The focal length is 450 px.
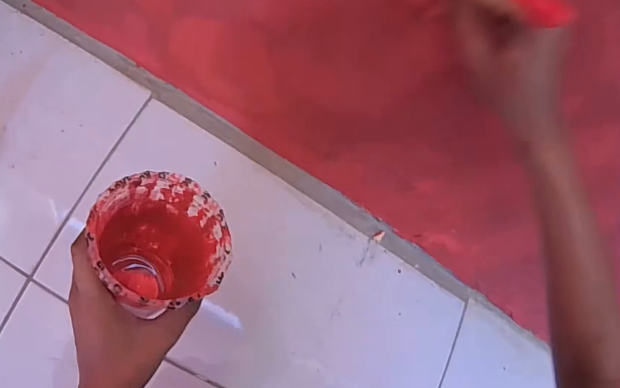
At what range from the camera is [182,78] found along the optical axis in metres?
0.562

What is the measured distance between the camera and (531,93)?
10.42 inches

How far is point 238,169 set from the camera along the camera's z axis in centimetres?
59.1

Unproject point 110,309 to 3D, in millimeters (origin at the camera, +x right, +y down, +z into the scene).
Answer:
(-130, 77, 271)

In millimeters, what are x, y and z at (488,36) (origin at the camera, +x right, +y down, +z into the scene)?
(116, -99, 259)

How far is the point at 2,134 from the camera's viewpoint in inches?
17.98

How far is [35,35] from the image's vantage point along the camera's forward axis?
499mm

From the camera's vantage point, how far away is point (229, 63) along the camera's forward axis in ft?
1.659

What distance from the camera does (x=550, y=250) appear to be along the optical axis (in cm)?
30.3

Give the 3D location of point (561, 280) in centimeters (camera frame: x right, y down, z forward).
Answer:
(19.2, 6.3, 29.7)

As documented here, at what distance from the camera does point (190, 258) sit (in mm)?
323

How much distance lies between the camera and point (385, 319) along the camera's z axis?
25.36 inches
